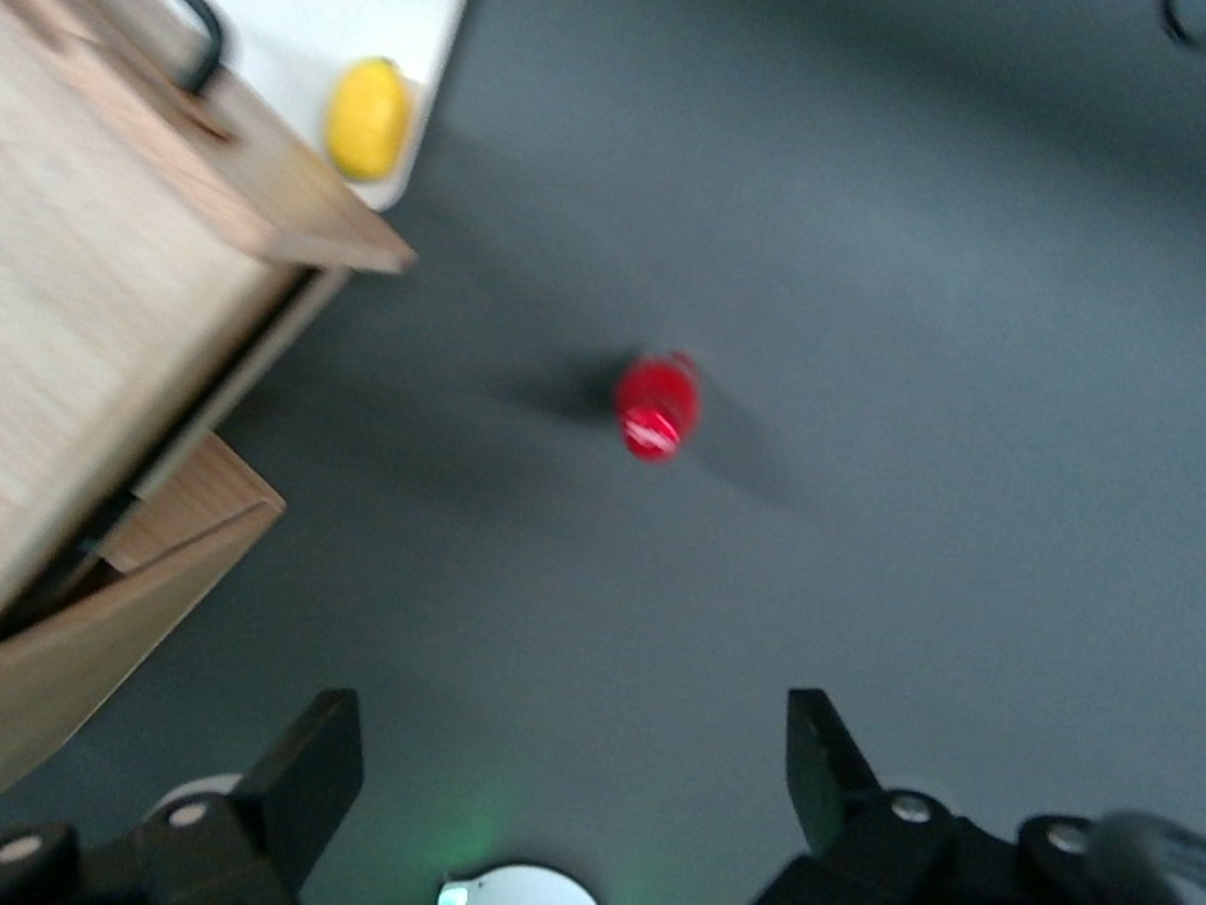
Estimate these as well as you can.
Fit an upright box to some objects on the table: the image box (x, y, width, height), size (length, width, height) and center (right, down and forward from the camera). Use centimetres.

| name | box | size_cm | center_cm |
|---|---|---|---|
| red bottle | [614, 353, 87, 109] | [4.7, 4.0, 19.0] | [3.6, -4.1, 47.1] |

